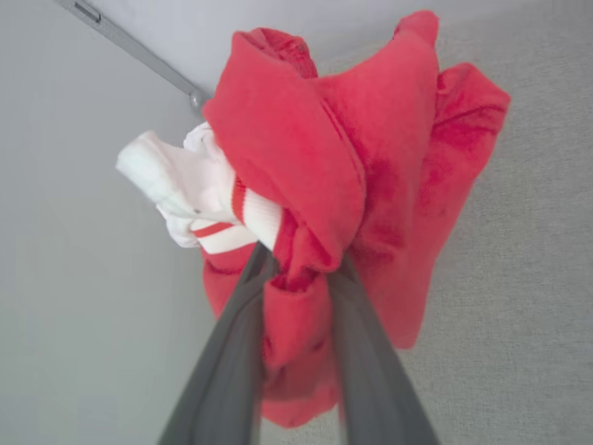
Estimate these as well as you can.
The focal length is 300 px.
Question: Please tell me the depth of the spot at pixel [52, 157] as seen from the camera. [centimetres]
Answer: 37.0

Question: Does the thin metal strip seen at [129, 47] lie farther from the camera than the spot at pixel [565, 113]? Reply YES or NO.
Answer: YES

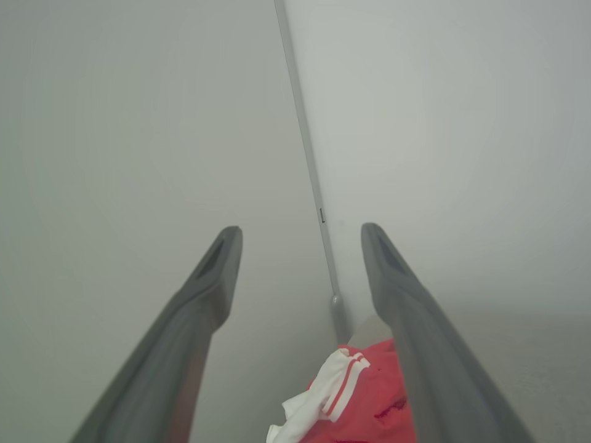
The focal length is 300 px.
Question: Please tell me the depth of the garment seen at [354, 400] as seen from the camera. [centimetres]
Answer: 25.3

Question: Does the spot at pixel [439, 374] lie farther from the camera than the spot at pixel [99, 55]? Reply YES or NO.
Answer: NO

